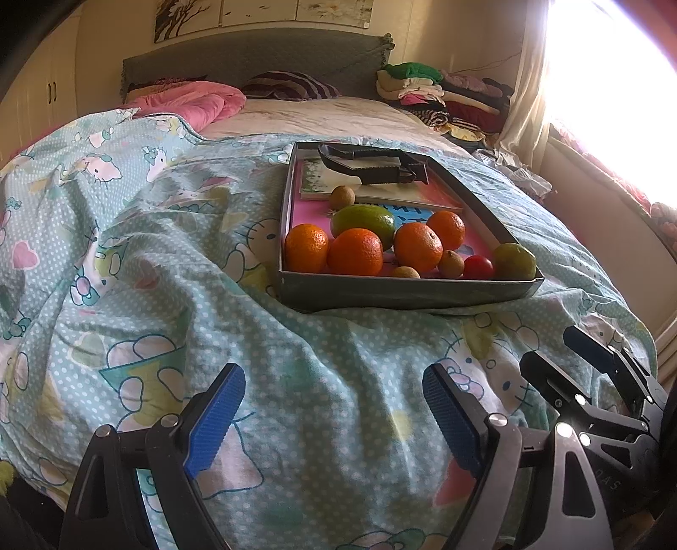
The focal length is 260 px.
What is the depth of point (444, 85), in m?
1.223
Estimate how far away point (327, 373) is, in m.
0.135
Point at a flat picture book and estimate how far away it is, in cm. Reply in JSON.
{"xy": [381, 193], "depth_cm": 28.6}
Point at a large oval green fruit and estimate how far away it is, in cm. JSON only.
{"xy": [363, 220], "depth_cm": 19.5}
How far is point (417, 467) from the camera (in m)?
0.111
